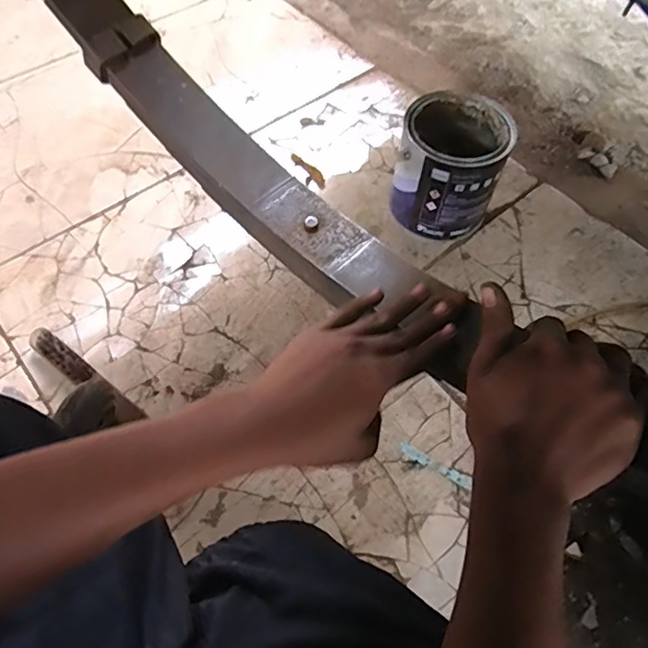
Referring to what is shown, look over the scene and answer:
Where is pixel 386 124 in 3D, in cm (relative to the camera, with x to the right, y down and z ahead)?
(10.8, -34.5, 90.3)

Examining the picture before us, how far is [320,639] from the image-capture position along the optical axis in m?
0.393

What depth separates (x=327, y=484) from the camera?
0.606 m

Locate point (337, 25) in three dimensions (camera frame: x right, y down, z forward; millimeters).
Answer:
(27, -594, 1035)

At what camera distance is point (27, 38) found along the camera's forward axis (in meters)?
0.977

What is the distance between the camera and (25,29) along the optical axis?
986 mm

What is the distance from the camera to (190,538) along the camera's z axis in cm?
56.4

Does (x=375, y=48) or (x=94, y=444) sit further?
(x=375, y=48)

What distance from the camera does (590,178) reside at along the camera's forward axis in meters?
0.837

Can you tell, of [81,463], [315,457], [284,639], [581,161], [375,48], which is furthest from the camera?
[375,48]

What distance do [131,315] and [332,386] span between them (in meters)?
0.454

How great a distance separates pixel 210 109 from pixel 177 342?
306 millimetres

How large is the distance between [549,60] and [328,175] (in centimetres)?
49.2

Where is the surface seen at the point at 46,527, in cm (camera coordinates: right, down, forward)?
(-15.4, 11.3, 29.0)

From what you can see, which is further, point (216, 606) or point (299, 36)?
point (299, 36)

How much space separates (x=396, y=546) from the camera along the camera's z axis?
0.578 metres

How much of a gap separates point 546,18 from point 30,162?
1.012 m

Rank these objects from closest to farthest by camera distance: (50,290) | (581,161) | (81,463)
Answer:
(81,463) → (50,290) → (581,161)

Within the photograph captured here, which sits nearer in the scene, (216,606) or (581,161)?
(216,606)

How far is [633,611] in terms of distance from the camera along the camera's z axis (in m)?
0.551

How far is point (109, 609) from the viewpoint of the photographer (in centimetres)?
40.4

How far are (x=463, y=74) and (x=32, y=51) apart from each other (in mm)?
799

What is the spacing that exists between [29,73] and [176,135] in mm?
647
